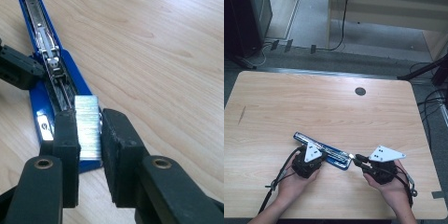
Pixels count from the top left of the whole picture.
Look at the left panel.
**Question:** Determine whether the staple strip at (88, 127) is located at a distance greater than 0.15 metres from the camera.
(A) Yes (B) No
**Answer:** (B) No

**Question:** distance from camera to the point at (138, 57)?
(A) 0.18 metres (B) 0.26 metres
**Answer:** (B) 0.26 metres

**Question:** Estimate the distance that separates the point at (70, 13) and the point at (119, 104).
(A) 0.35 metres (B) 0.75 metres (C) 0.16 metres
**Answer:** (C) 0.16 metres

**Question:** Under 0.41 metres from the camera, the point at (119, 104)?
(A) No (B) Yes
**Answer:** (B) Yes

